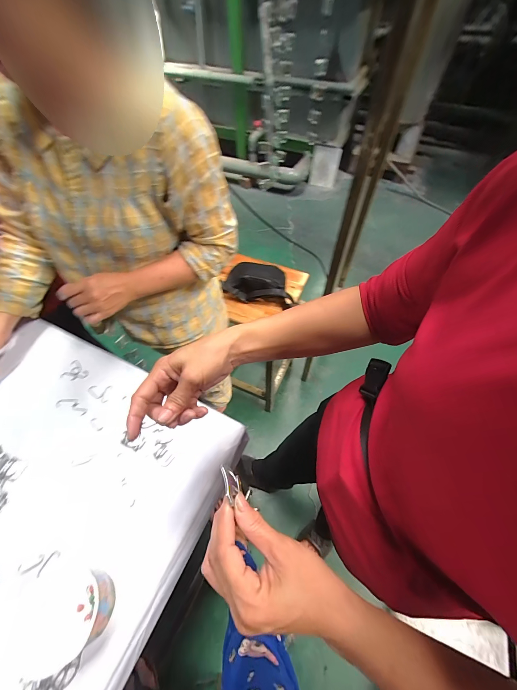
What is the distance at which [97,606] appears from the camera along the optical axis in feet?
1.103

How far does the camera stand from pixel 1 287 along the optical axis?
1.820 ft

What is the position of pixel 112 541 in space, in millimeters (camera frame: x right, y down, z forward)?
(-218, 292, 415)

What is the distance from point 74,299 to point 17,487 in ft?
1.064

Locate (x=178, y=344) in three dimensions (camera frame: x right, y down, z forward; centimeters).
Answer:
(-20.6, -0.1, 71.5)

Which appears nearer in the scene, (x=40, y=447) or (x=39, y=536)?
(x=39, y=536)

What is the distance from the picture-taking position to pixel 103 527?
42.5 cm

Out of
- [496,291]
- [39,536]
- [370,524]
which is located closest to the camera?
[496,291]

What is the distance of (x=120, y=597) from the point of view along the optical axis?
0.382 meters

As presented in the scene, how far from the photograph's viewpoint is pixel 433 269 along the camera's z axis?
239mm

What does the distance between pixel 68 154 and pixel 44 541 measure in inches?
23.61

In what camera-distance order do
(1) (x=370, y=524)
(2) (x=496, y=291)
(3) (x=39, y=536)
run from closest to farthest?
(2) (x=496, y=291)
(1) (x=370, y=524)
(3) (x=39, y=536)

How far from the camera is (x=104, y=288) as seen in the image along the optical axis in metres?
0.504

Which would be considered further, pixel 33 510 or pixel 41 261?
pixel 41 261

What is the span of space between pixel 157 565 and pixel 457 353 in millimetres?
475

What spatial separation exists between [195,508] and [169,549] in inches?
2.40

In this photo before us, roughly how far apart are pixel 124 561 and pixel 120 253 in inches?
20.04

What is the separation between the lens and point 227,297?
925 mm

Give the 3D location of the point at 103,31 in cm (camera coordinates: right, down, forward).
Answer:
(-32.2, -65.1, 57.9)

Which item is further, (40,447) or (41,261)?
(41,261)

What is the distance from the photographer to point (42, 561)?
1.317ft

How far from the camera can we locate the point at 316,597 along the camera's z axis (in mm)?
197

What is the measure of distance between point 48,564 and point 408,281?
1.966 feet
